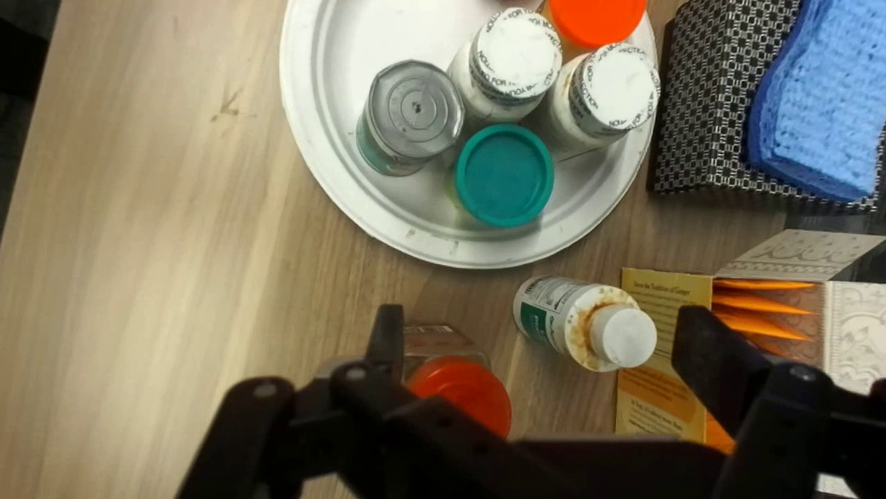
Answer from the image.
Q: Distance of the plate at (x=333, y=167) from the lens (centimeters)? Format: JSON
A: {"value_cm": 26.9}
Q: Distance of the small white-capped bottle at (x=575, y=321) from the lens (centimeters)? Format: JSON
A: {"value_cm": 23.7}
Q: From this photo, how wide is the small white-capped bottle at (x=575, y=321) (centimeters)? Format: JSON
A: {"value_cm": 3.7}
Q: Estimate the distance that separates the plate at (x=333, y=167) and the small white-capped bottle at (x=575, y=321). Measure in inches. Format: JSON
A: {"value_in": 5.8}
